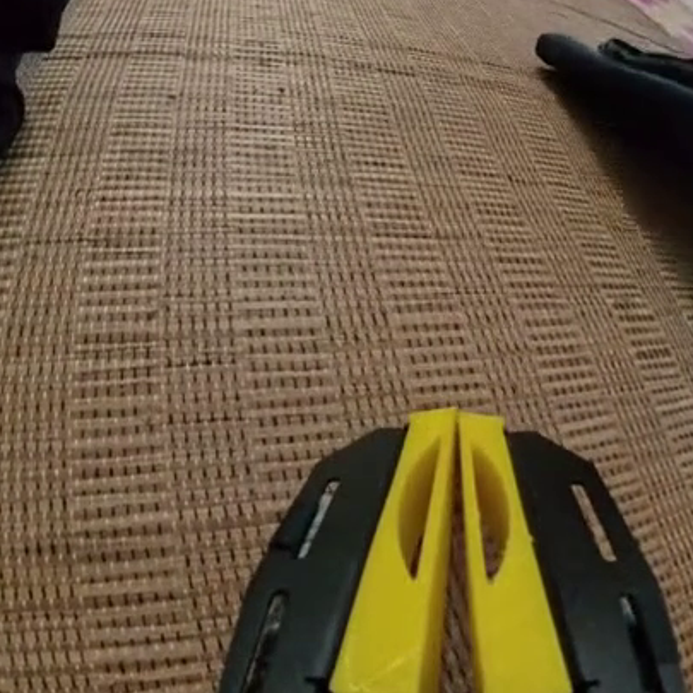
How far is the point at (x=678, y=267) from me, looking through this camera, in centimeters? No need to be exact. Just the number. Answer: 39
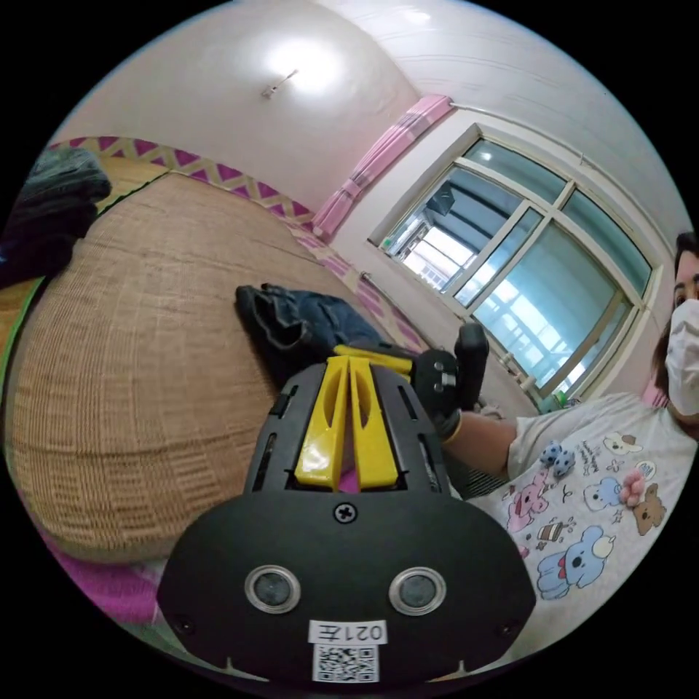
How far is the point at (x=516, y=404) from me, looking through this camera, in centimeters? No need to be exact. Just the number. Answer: 141
